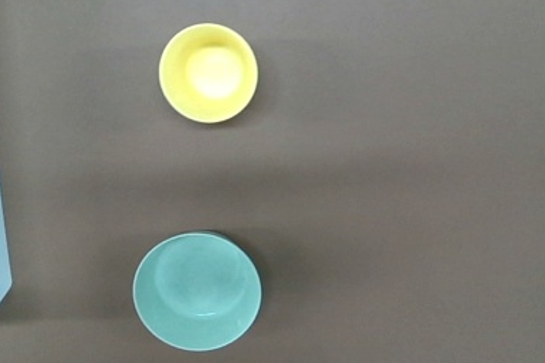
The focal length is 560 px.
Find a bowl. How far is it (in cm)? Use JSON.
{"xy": [195, 281], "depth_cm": 57.0}
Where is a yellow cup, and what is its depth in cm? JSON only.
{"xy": [207, 66], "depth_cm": 51.4}
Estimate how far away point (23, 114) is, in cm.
52.1
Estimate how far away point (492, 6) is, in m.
0.512
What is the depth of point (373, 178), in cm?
54.9
